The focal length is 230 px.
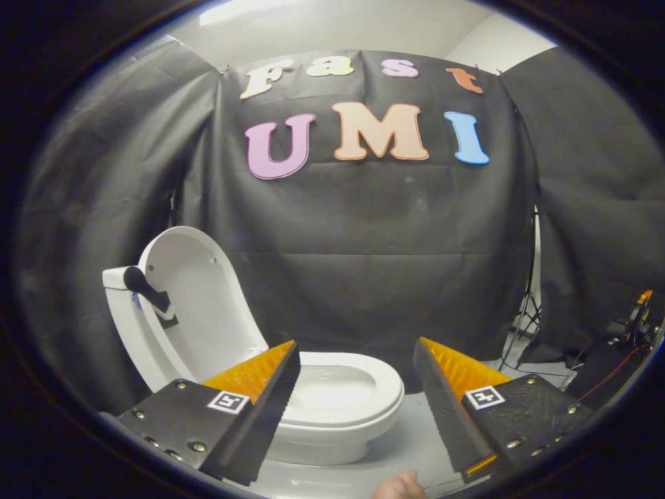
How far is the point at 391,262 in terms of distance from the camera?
0.772 metres

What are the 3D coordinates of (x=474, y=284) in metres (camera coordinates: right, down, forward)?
(0.537, 0.151, 0.737)

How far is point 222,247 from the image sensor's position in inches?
34.27

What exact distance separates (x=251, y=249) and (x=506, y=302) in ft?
3.596

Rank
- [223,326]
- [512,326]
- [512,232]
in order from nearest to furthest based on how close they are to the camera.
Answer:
1. [223,326]
2. [512,232]
3. [512,326]

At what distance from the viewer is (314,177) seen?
0.829 m

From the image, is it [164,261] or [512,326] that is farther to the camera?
[512,326]

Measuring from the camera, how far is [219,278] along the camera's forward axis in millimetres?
586

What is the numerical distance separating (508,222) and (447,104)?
0.690 m

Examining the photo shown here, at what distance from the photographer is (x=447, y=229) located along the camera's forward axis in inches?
29.47

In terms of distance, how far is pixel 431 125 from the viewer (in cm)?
76.2

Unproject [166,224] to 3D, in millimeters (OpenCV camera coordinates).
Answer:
(-661, -121, 718)

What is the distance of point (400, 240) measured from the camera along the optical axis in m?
0.771

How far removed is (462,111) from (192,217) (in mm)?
1315

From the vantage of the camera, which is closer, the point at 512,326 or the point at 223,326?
the point at 223,326

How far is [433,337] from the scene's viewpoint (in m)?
0.758

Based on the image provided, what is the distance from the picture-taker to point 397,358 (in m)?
0.770

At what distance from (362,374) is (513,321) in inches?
32.06

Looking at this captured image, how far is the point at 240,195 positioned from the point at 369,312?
0.741 meters

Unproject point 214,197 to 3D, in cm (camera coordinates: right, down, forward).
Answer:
(-51.8, -26.1, 87.1)

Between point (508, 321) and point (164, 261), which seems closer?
point (164, 261)

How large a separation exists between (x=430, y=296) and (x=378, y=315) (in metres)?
0.207

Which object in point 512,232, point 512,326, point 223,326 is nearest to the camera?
point 223,326
